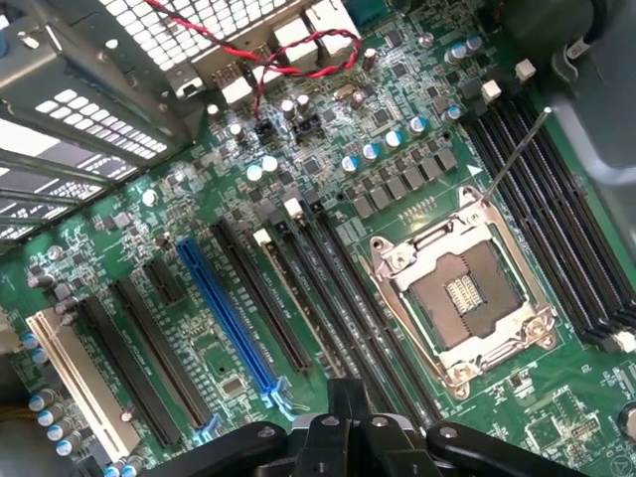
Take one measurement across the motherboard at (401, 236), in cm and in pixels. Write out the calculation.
Real size ≈ 31.4 cm
Opposite edges: (46, 230), (619, 240)
Size in the image = √((619 − 46)² + (240 − 230)²) = 573 px
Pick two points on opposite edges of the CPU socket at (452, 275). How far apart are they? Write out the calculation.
Real size ≈ 8.3 cm
Opposite edges: (426, 229), (502, 360)
Size in the image = √((502 − 426)² + (360 − 229)²) = 151 px
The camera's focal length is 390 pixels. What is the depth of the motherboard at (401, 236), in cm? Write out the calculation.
Depth = focal length × real size ÷ size in the image = 390 × 31.4 ÷ 573 = 21.4 cm
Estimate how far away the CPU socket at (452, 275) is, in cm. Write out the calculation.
Depth = focal length × real size ÷ size in the image = 390 × 8.3 ÷ 151 = 21.4 cm
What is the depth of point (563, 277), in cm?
21.5
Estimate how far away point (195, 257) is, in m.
0.201
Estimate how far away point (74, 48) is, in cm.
10.8
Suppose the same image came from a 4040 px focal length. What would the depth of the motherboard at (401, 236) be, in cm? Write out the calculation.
Depth = focal length × real size ÷ size in the image = 4040 × 31.4 ÷ 573 = 221.4 cm
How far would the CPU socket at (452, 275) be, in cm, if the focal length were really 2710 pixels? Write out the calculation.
Depth = focal length × real size ÷ size in the image = 2710 × 8.3 ÷ 151 = 149.0 cm
